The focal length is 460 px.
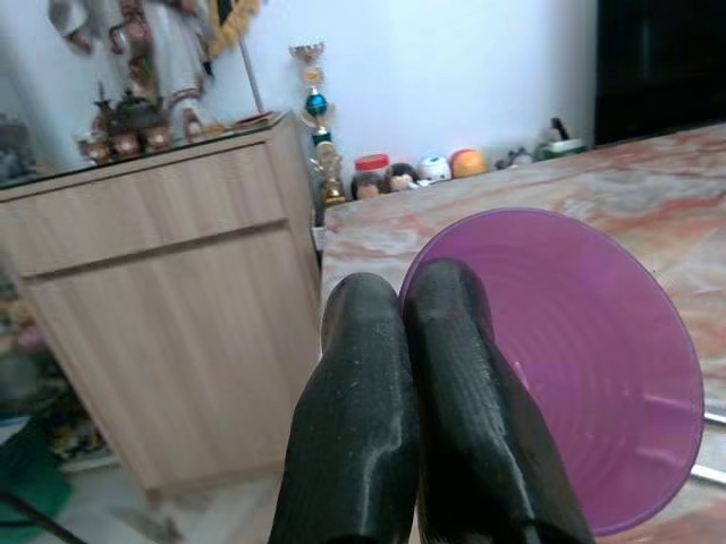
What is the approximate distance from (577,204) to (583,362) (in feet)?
1.857

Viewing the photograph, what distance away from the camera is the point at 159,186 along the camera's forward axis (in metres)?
0.854

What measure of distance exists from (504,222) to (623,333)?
4.5 centimetres

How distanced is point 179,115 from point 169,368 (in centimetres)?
58.0

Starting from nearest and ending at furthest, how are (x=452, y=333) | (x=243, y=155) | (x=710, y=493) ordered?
(x=452, y=333) → (x=710, y=493) → (x=243, y=155)

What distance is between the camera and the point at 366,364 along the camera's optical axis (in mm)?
67

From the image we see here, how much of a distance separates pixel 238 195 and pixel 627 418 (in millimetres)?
834

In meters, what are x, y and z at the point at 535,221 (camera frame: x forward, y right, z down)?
(0.125, 0.047, -0.013)

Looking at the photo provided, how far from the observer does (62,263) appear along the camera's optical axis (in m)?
0.895

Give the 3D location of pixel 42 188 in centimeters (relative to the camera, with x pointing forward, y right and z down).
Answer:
(83.8, -59.5, -15.1)

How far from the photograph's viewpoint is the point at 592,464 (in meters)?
0.115

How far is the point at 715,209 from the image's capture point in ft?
1.742

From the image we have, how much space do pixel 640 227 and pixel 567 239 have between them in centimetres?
48.3

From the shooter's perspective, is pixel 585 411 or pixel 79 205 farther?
pixel 79 205

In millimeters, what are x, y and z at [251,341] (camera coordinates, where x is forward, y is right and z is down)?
(996, -247, 157)

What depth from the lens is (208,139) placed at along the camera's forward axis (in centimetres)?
83.9

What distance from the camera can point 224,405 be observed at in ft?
3.463

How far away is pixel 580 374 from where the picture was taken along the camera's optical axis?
130 mm

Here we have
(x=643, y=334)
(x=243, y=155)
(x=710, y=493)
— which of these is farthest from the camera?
(x=243, y=155)

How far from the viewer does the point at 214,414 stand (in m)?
1.064

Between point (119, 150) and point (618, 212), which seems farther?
point (119, 150)

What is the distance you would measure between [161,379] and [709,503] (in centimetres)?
101.7
